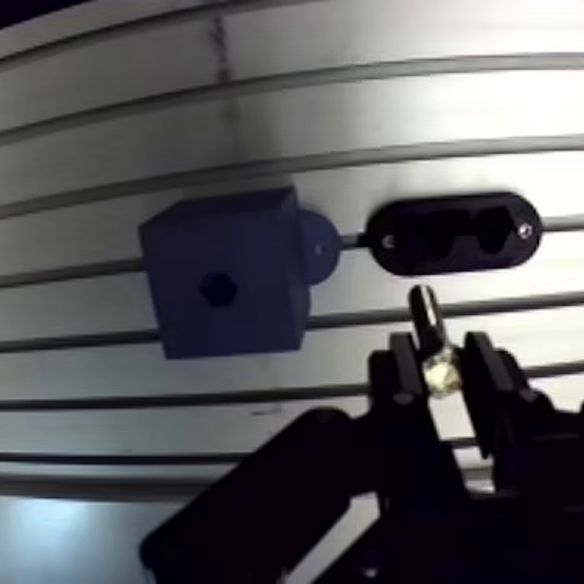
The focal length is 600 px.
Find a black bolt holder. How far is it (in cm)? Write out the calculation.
Position in the image: (454, 233)
Edges: (360, 241), (542, 226)
Size in the image = sqrt((542 - 360)^2 + (241 - 226)^2) = 183 px
Real size ≈ 10.7 cm
Distance = focal length * real size / size in the image = 600 * 10.7 / 183 = 35.1 cm
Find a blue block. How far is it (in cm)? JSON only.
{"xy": [225, 277], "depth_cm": 29.9}
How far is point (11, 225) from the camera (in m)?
0.36
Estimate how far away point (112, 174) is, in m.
0.34
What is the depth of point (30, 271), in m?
0.37
